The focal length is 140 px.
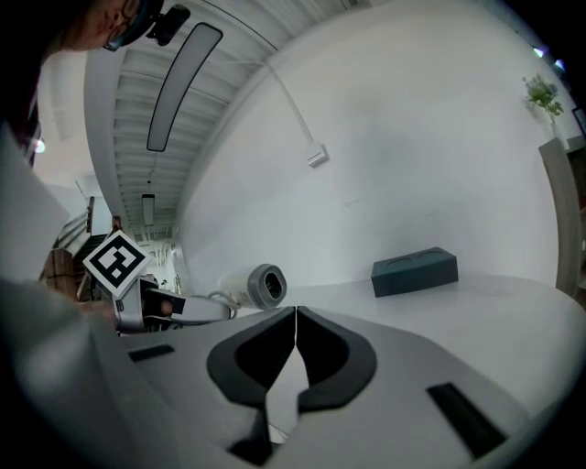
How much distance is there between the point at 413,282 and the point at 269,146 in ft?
2.99

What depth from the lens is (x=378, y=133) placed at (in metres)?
0.41

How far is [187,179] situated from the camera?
1756 mm

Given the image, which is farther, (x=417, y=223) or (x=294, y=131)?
(x=294, y=131)

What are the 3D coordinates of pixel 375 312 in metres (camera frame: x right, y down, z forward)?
(0.207, 0.198, 0.298)

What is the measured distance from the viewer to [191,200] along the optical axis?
1.63m

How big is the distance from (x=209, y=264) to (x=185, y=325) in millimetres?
1595

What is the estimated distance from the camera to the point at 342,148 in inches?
19.75

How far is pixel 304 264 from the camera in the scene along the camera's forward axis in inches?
26.74

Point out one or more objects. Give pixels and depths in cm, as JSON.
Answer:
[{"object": "box", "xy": [414, 271], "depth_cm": 29.2}]

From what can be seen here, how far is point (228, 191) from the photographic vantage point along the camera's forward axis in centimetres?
102.4

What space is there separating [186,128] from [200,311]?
191.4 cm

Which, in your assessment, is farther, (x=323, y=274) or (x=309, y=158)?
(x=323, y=274)

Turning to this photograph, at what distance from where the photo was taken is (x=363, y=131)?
44.3 centimetres

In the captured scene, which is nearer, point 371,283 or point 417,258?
point 417,258

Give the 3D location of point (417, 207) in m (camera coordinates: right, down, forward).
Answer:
(0.421, -0.097, 0.381)

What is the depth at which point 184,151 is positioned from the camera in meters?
1.34

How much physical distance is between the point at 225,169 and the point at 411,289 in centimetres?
135.6
